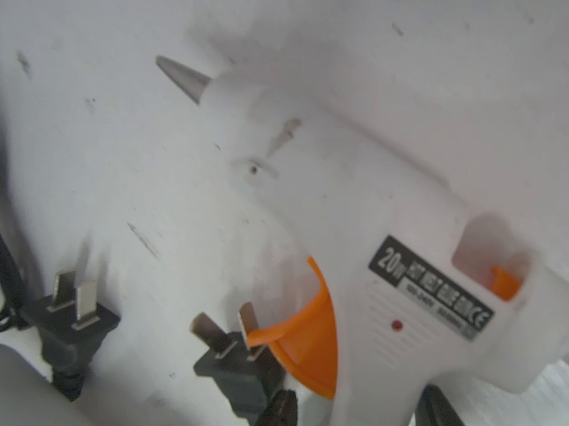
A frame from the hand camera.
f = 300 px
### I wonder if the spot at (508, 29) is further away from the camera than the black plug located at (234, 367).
no

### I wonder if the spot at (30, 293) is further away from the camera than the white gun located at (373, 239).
yes

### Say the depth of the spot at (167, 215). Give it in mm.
~109 mm

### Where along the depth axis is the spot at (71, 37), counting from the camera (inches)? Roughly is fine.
~4 in

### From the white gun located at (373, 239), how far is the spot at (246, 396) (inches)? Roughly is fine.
~3 in

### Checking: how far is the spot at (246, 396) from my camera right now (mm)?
~96 mm

